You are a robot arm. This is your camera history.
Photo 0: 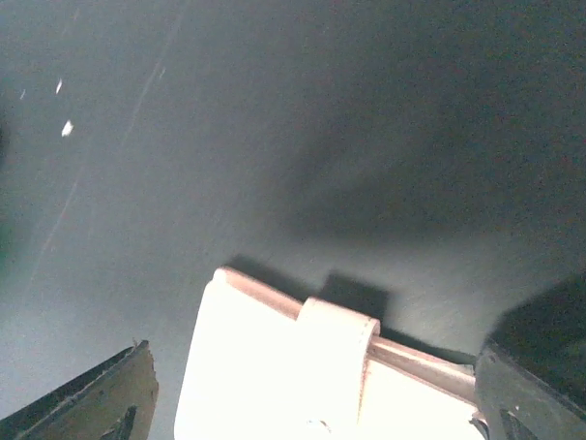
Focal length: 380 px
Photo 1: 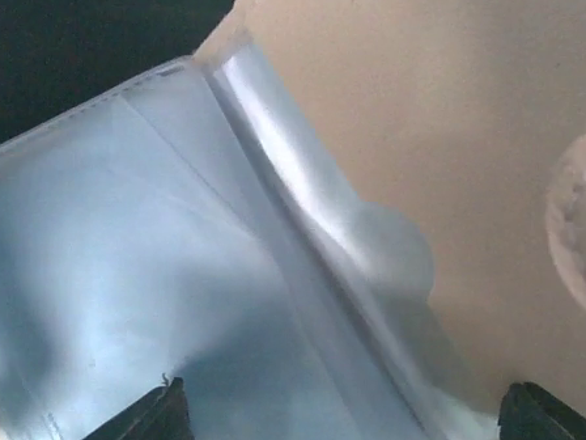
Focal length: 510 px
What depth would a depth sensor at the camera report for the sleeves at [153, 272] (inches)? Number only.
3.7
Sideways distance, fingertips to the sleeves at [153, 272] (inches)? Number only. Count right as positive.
-1.4
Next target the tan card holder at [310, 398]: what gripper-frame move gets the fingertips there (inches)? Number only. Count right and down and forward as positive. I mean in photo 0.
-0.1, 0.8, 0.3
